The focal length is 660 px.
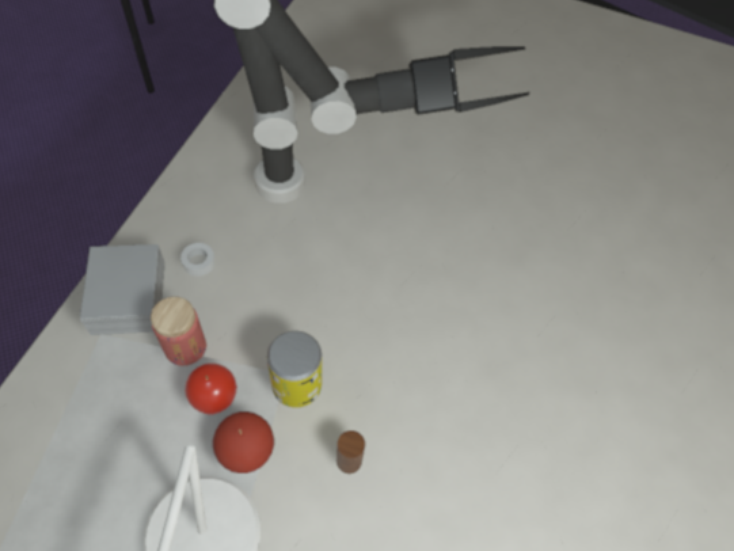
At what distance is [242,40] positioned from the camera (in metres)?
0.883

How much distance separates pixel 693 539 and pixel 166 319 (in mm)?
779

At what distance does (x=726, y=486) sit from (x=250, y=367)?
708 mm

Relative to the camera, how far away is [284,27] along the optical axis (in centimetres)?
87.6

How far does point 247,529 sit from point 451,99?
0.675 m

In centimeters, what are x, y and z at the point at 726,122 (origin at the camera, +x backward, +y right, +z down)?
(-132.8, 72.1, -30.6)

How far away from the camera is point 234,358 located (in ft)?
3.263

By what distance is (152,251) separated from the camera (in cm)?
102.2

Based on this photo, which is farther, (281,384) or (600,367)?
(600,367)

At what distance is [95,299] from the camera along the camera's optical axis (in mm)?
972

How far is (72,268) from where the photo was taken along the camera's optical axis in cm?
198.8

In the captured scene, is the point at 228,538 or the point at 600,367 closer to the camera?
the point at 228,538

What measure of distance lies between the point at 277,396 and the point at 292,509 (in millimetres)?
156

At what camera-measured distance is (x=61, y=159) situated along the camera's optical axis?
2.204 m

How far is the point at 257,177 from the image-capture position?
113.7 cm

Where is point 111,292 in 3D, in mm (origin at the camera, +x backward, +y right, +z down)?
(-980, -379, 25)
